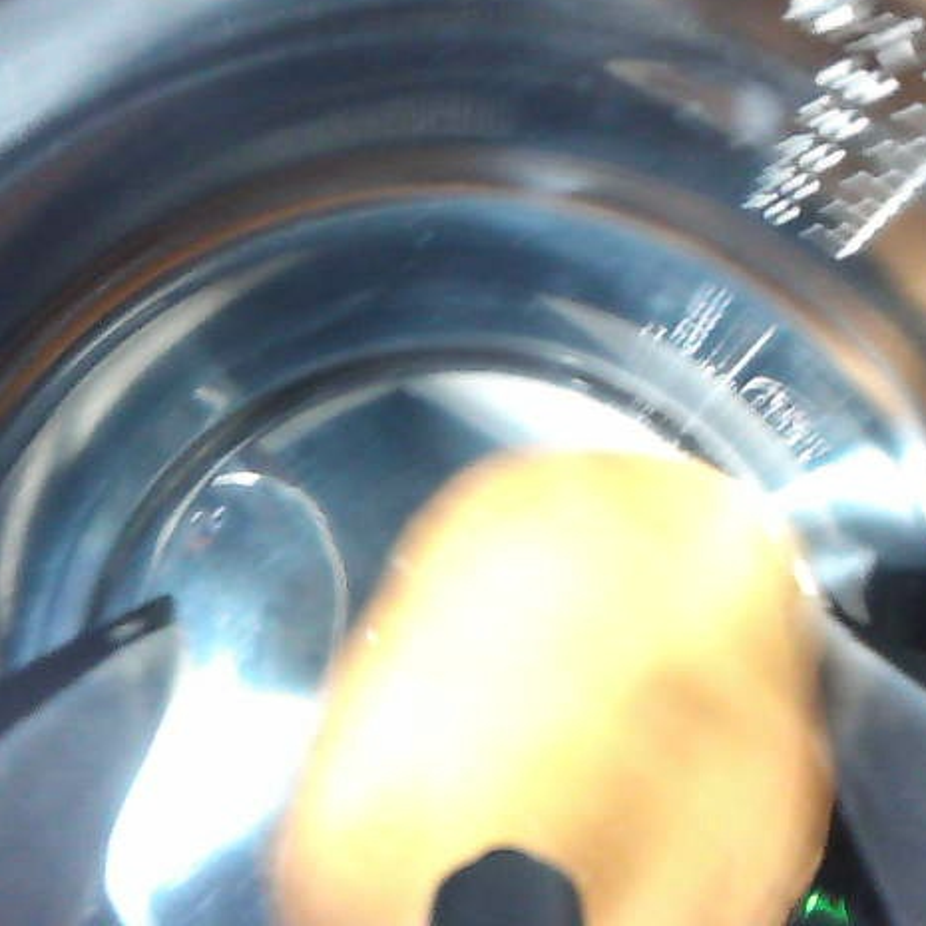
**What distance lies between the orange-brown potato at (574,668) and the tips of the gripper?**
approx 4.6 cm

